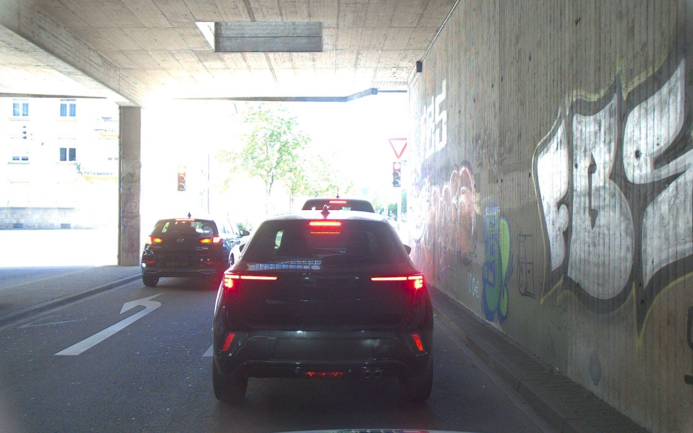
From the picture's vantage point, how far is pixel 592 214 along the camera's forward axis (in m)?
4.94

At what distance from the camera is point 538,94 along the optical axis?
20.4 feet

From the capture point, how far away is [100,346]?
21.7 feet

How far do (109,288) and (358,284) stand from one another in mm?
8571

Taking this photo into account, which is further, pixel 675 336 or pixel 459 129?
pixel 459 129

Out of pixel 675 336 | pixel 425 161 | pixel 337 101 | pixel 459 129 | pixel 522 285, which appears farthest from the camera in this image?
pixel 337 101

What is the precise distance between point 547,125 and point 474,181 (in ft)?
9.56

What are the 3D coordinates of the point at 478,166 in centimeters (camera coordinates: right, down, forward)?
(188, -66, 865)

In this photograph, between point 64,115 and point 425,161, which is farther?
point 64,115

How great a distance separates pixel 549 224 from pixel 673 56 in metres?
2.35

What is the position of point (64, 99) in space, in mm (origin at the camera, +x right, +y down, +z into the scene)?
(-8518, -3213, 17280)

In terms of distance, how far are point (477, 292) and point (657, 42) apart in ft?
16.9

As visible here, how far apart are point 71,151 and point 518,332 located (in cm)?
5243

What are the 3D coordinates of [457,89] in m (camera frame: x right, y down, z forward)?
(1.80, -2.01, 9.96)

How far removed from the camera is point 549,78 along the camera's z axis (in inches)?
232

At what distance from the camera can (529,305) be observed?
251 inches

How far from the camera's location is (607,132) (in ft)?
15.3

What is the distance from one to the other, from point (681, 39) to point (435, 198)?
840cm

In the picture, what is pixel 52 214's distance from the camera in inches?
1840

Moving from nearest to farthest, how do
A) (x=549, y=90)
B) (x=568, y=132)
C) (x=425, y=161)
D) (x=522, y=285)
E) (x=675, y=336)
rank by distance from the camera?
(x=675, y=336) < (x=568, y=132) < (x=549, y=90) < (x=522, y=285) < (x=425, y=161)

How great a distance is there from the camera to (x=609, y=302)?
4.59 m

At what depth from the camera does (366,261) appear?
14.5 ft

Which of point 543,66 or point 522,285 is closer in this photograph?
point 543,66
